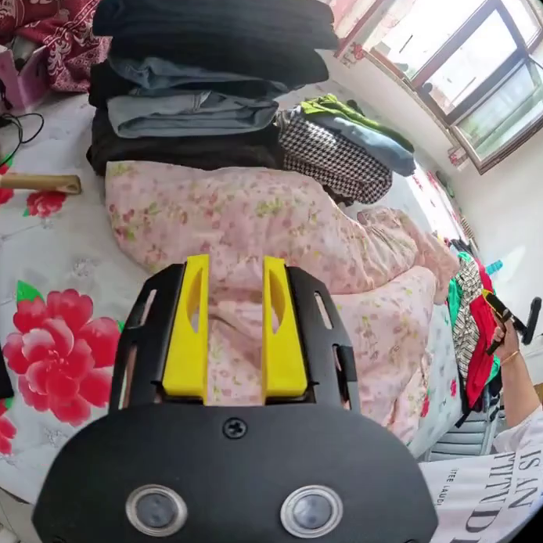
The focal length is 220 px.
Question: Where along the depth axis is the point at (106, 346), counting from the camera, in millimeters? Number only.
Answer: 237

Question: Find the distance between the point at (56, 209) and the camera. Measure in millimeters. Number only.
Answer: 243

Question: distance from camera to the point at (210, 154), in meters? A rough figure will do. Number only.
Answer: 0.36

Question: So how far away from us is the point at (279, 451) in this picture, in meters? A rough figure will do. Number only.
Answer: 0.04

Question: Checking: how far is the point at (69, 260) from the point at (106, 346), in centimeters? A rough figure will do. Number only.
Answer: 14

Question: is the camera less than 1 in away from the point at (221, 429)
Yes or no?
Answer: no

